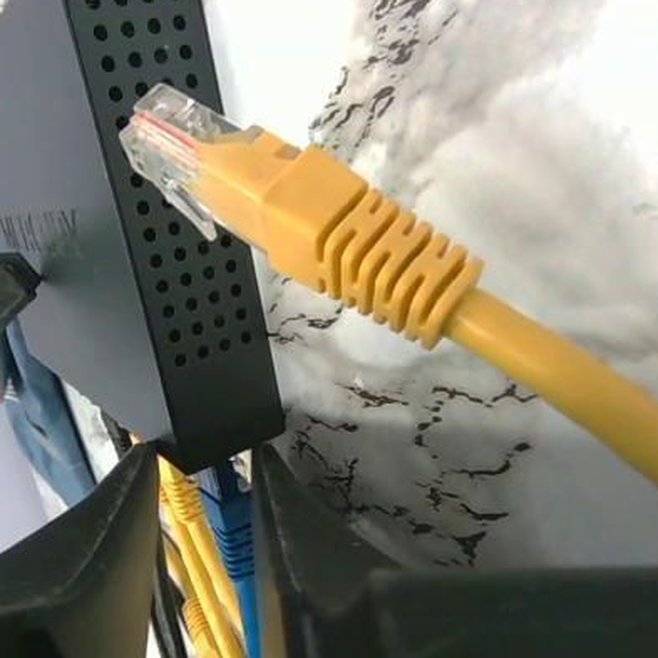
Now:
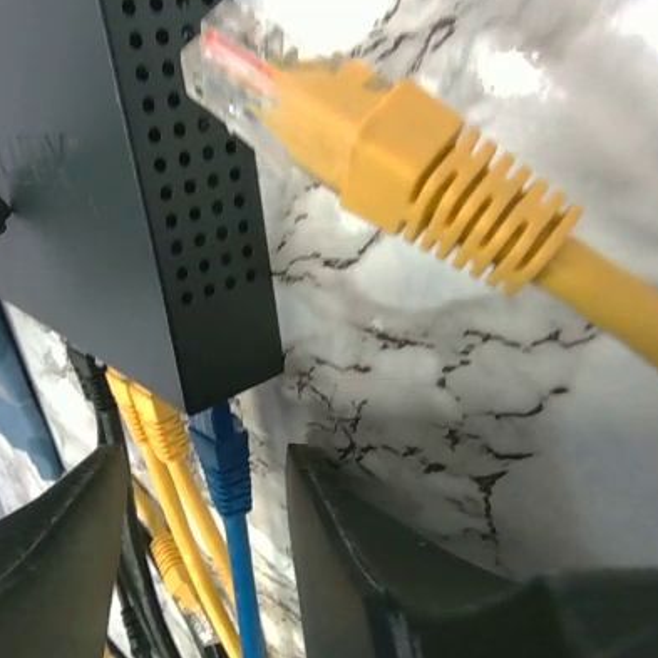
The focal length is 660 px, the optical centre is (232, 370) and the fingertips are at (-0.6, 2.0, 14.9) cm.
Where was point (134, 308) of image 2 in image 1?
[136, 370]
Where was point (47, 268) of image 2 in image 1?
[72, 334]
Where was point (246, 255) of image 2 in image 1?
[240, 318]
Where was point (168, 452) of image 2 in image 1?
[186, 513]
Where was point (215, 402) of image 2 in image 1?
[215, 461]
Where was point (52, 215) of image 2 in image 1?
[71, 283]
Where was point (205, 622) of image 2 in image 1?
out of view
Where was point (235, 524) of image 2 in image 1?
[244, 588]
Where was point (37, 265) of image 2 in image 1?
[65, 330]
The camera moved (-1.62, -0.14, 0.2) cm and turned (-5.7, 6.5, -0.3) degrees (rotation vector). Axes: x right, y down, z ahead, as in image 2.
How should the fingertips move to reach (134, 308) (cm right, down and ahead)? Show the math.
In image 1: (136, 370)
Lens distortion: small
Corrected for the turn = (136, 370) rotated by (5.7, -6.5, 0.3) degrees = (57, 303)
Disparity in x = 57 - 134 = -77 px
Pixels from centre = 57 - 232 = -175 px
Depth = (focal length × move right - pixels from centre × move ahead) / disparity = (660 × (-1.62) - (-175) × 0.2) / (-77) = (-1069.2 - (-35)) / (-77) = -1034.2 / (-77) = 13.4 cm
Right of the camera = (x - centre x) × depth / focal length = (134 - 232) × 13.4 / 660 = -2.0 cm
Down from the camera = (y - centre y) × depth / focal length = (308 - 370) × 13.4 / 660 = -1.3 cm
Offset = (right, down, depth) - fingertips = (-2.0, -1.3, 13.4) - (-0.6, 2.0, 14.9) = (-1.4, -3.3, -1.5) cm
Between the fingers? no
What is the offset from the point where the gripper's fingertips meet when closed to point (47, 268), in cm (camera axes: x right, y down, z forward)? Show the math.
In image 1: (72, 334)
Lens distortion: small
Corrected for the turn = (72, 334) rotated by (5.7, -6.5, 0.3) degrees = (-12, 264)
Disparity in x = -12 - 47 = -59 px
Pixels from centre = -12 - 232 = -244 px
Depth = (focal length × move right - pixels from centre × move ahead) / disparity = (660 × (-1.62) - (-244) × 0.2) / (-59) = (-1069.2 - (-48.8)) / (-59) = -1020.4 / (-59) = 17.3 cm
Right of the camera = (x - centre x) × depth / focal length = (47 - 232) × 17.3 / 660 = -4.8 cm
Down from the camera = (y - centre y) × depth / focal length = (268 - 370) × 17.3 / 660 = -2.7 cm
Offset = (right, down, depth) - fingertips = (-4.8, -2.7, 17.3) - (-0.6, 2.0, 14.9) = (-4.2, -4.7, 2.4) cm
Between the fingers? no
